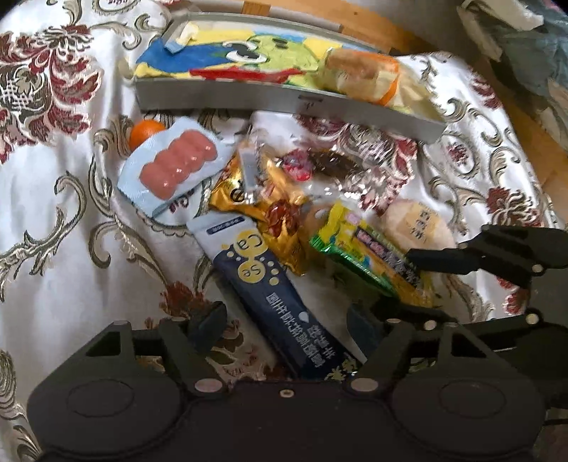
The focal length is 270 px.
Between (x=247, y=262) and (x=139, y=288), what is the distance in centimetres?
7.0

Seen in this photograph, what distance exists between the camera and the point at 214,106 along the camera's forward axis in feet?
0.73

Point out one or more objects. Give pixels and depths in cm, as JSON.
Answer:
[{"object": "long navy sachet", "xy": [284, 295], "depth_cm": 15.0}, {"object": "pale blue sausage pack", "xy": [173, 166], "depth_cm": 17.2}, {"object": "gold foil packet", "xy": [269, 210], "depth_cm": 19.3}, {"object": "small orange fruit", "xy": [143, 129], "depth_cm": 17.8}]

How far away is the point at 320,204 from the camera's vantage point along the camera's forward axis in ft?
0.67

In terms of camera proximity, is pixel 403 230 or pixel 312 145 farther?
pixel 312 145

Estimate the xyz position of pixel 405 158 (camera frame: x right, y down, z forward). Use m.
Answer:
(0.136, -0.098, 0.271)

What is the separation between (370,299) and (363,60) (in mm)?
220

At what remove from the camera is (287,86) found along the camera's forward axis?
0.21 meters

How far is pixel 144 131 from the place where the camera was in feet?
0.58

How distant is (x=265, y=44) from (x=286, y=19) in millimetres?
102

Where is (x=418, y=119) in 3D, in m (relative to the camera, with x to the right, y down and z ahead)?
(0.146, -0.140, 0.247)

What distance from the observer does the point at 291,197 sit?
20.3 centimetres

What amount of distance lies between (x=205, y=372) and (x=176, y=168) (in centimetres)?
15.2

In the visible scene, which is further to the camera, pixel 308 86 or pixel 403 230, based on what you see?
pixel 308 86

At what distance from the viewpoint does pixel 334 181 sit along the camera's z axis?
22.9cm

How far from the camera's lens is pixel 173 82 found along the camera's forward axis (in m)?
0.19

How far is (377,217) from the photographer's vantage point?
24.5 centimetres

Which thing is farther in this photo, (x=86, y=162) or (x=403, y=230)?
(x=403, y=230)
